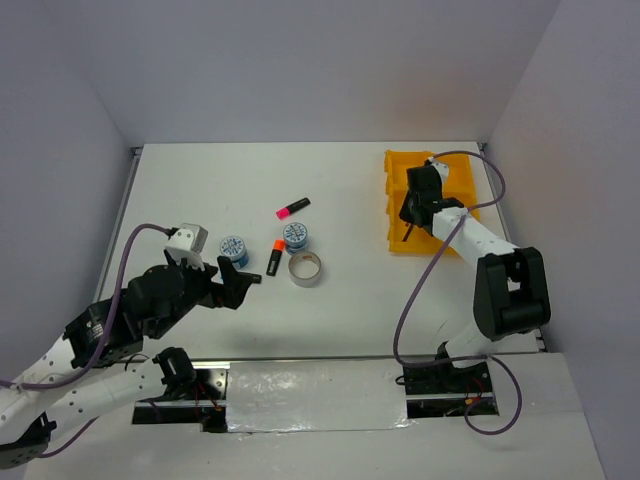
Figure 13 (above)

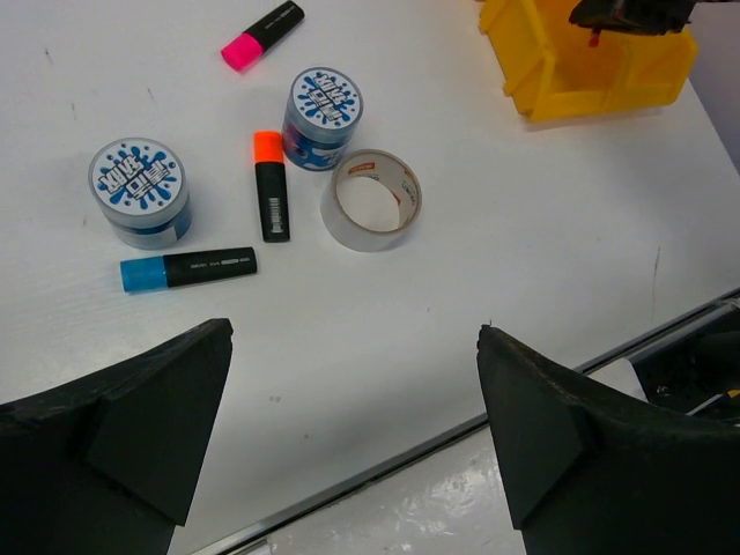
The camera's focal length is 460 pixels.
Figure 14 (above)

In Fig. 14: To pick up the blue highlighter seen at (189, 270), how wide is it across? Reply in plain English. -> Maybe 2.6 cm.
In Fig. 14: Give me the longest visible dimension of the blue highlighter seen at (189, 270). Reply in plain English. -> 10.4 cm, roughly.
